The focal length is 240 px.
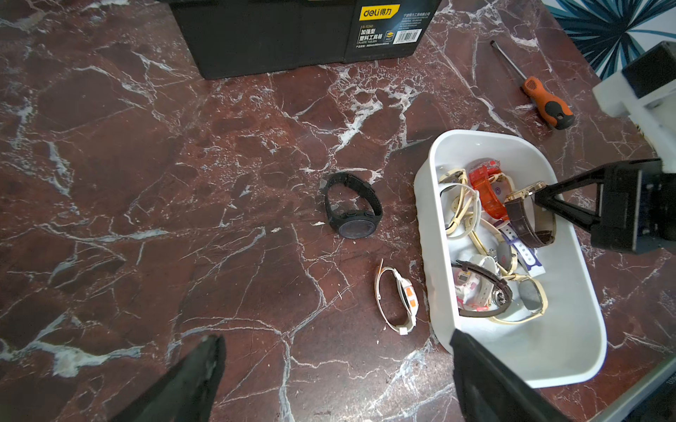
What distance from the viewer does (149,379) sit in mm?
210

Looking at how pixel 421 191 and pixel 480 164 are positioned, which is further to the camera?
pixel 480 164

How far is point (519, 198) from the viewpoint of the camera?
27.6cm

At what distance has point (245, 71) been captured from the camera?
1.045 feet

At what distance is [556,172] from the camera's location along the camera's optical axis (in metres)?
0.376

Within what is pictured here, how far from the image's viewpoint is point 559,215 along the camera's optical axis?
0.842 feet

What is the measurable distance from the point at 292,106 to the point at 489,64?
1.222 ft

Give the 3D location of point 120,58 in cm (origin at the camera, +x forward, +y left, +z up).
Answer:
(30.2, 27.9, 18.2)

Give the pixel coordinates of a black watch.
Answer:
[352,208]

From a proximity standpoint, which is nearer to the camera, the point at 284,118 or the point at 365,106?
the point at 284,118

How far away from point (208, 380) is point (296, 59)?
0.352m

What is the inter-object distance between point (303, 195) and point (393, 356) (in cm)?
19.5

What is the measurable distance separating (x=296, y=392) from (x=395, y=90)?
1.280 feet

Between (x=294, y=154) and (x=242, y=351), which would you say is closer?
(x=242, y=351)

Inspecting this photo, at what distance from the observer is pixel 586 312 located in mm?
238

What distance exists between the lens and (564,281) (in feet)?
0.845

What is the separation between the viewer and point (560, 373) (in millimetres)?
214

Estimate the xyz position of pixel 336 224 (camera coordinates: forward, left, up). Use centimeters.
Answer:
(25.9, 0.1, -1.5)
